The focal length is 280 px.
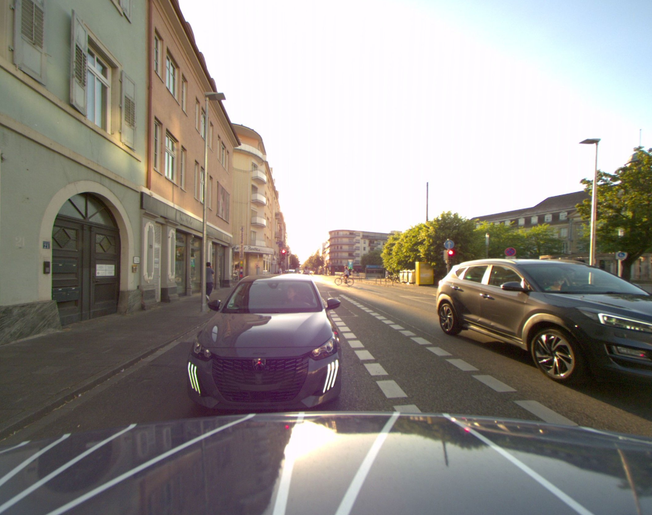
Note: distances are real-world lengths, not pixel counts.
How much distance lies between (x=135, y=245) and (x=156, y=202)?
1915 millimetres

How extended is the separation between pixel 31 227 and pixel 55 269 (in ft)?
3.83

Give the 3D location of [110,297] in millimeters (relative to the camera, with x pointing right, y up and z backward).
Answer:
(-6254, -1166, -7588)

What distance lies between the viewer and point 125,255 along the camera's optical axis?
26.0 feet

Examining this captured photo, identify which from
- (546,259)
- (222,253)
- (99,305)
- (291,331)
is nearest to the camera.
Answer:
(291,331)

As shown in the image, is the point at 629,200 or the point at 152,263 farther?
the point at 629,200

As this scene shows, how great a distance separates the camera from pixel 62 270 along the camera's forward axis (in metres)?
5.92

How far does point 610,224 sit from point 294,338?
64.8ft

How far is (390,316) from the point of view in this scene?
31.4ft

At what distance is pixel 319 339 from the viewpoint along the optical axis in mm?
3081

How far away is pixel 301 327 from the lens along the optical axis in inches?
134

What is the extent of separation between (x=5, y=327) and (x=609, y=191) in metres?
23.8

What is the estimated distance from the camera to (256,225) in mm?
37789

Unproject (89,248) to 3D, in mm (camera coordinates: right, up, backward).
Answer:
(-6117, 238, -6784)

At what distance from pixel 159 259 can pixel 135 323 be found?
3454mm

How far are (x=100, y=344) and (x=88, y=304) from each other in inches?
86.5

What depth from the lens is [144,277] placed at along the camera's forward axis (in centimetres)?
867

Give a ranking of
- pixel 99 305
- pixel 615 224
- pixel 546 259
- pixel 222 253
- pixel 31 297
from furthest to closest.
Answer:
1. pixel 546 259
2. pixel 222 253
3. pixel 615 224
4. pixel 99 305
5. pixel 31 297

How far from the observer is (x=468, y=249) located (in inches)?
1049

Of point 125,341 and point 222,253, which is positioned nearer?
point 125,341

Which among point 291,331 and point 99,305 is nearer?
point 291,331

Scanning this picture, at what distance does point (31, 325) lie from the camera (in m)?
4.82

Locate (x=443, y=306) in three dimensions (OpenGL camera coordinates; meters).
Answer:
(2.68, -1.14, -6.65)
